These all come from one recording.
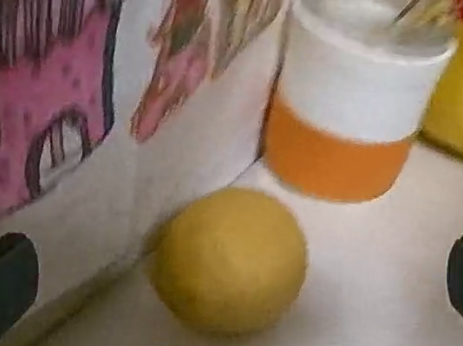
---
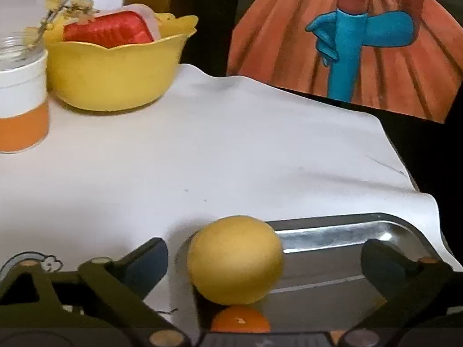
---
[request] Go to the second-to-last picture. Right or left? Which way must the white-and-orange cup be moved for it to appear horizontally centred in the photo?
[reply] Left
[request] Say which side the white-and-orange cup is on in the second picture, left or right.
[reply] Left
